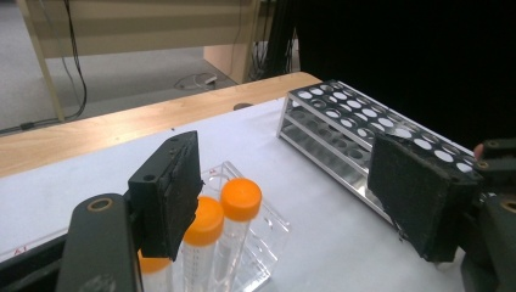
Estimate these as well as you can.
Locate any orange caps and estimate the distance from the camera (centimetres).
(x=241, y=198), 13.0 cm
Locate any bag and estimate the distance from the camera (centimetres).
Not in frame.
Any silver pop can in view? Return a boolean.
False
